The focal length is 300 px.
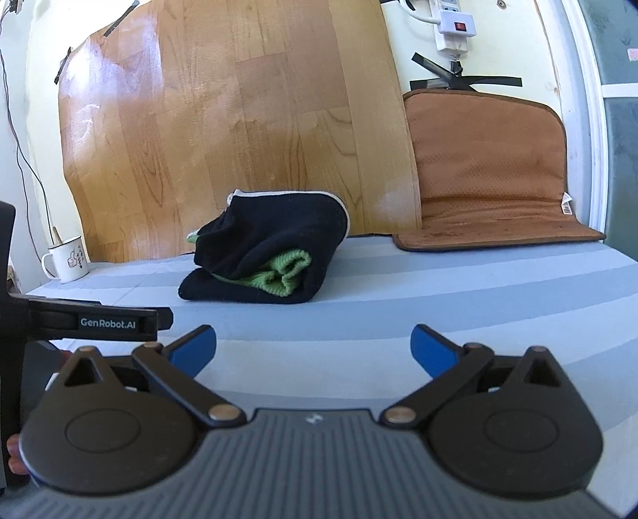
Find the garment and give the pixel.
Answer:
[275, 239]

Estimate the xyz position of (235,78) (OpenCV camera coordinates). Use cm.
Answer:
(-14.3, -31.1, 41.3)

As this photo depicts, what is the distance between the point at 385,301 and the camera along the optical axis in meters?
0.271

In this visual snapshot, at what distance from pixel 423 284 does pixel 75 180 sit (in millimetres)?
745

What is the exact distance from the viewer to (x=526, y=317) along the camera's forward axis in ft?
0.670

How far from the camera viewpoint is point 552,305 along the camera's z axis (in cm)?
20.9

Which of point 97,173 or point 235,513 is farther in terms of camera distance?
point 97,173

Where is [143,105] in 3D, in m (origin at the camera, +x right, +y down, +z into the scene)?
(-0.342, -0.307, 0.441)

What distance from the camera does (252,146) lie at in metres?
0.444

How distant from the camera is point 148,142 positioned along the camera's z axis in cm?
46.2

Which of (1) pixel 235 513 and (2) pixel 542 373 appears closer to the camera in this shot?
(1) pixel 235 513

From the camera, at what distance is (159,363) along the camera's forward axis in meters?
0.075

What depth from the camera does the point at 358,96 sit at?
398mm

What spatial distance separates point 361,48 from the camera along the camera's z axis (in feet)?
1.227

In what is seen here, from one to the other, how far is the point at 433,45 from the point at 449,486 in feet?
1.717

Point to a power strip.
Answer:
(454,23)

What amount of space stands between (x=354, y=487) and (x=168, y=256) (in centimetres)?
57.6

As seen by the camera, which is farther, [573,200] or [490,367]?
[573,200]

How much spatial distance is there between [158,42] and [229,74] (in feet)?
0.663

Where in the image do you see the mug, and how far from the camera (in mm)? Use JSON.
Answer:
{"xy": [70, 259], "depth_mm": 492}
